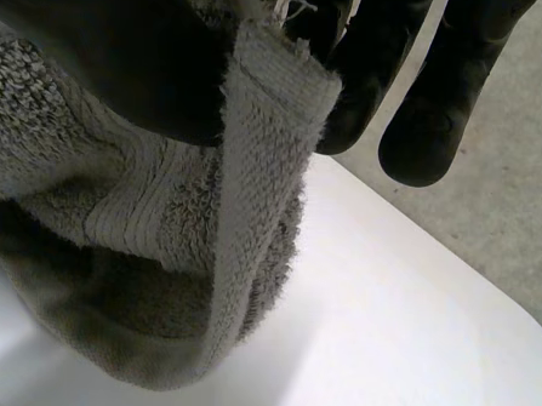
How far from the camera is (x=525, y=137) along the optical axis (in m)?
0.571

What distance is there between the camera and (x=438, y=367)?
359 millimetres

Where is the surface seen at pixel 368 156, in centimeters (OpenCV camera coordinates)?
(12.9, -6.2, 63.8)

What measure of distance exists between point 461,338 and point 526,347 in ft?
0.435

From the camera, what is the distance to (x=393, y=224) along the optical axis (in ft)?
1.879

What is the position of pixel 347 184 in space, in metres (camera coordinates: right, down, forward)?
(0.095, -0.023, 0.595)

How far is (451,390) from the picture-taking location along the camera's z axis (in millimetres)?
343

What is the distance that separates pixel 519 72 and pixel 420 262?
0.257m

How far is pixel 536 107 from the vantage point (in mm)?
559

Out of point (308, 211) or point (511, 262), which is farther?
point (511, 262)

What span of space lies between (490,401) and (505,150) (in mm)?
330

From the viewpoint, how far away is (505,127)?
576mm

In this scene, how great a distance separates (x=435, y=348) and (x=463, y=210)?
281mm

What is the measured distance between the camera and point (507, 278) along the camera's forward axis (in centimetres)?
61.6

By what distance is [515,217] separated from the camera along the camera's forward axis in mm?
596

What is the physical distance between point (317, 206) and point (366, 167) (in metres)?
0.192

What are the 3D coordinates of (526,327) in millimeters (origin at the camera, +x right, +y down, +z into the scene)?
(297, 145, 558)

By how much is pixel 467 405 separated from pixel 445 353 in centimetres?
5.0

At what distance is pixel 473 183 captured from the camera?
0.602 metres
